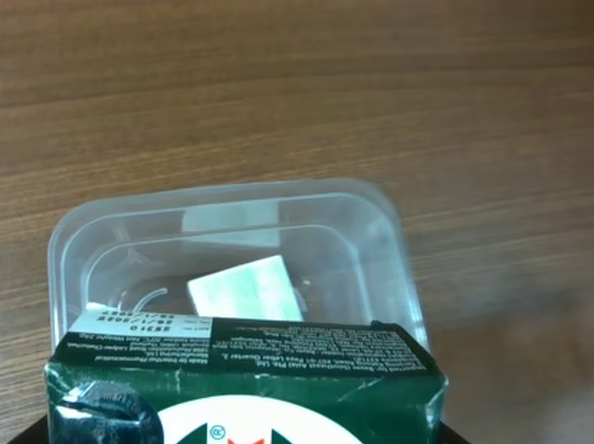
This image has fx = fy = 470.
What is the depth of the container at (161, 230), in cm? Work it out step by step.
Actual size: about 13.3 cm
Edge pixels: (48, 262), (407, 263)
Apparent size = sqrt((407 - 48)^2 + (263 - 262)^2) = 359 px
Distance from the camera = focal length * actual size / apparent size = 470 * 13.3 / 359 = 17.4 cm
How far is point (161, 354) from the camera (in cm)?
7.4
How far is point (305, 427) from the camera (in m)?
0.070
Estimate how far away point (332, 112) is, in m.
0.306
